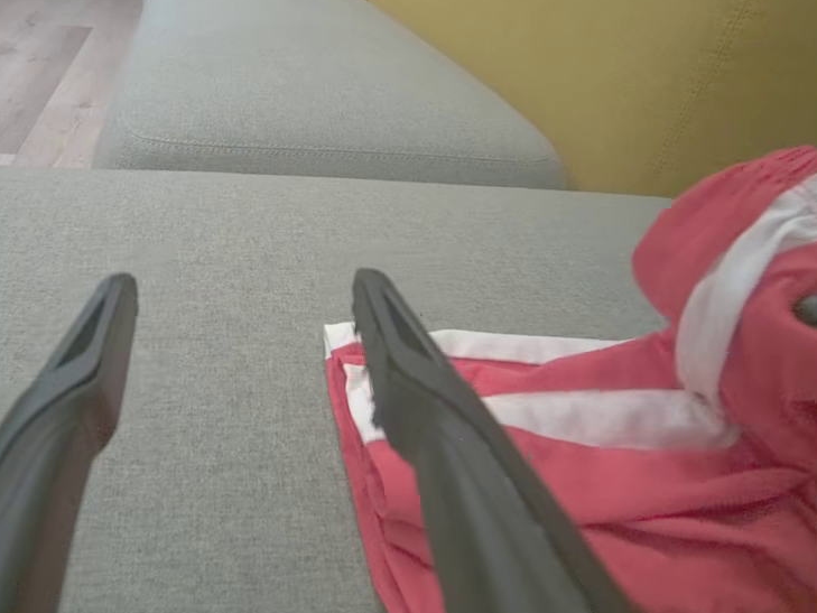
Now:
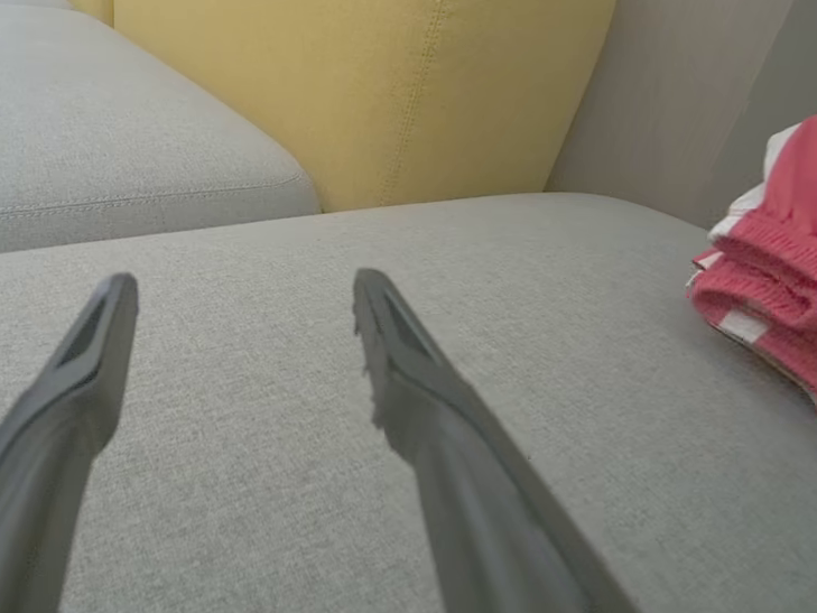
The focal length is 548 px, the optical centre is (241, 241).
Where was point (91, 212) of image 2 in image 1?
[361, 159]
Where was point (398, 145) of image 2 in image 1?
[666, 140]
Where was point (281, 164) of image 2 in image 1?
[535, 143]
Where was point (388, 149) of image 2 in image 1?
[653, 143]
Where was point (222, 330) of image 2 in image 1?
[494, 251]
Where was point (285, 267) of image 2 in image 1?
[546, 220]
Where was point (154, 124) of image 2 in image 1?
[419, 93]
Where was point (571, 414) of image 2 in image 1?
hidden
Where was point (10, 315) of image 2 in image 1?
[332, 212]
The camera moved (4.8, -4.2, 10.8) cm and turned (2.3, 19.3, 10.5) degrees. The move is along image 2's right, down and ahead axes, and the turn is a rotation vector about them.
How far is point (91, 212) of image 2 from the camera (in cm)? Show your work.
In image 1: (361, 159)
Lens distortion: small
With the camera's turn undone = (361, 159) rotated by (-2.3, -19.3, -10.5) degrees = (160, 179)
Parallax in x = 160 − 91 = 69 px
Pixels from centre = 160 − 241 = -81 px
Depth = (focal length × move right − pixels from centre × move ahead) / parallax = (548 × 4.8 − (-81) × 10.8) / 69 = (2630.4 − (-874.8)) / 69 = 3505.2 / 69 = 50.8 cm
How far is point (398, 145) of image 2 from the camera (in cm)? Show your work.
In image 1: (666, 140)
Lens distortion: too large to triangulate
Depth by eye ≈ 60.1 cm
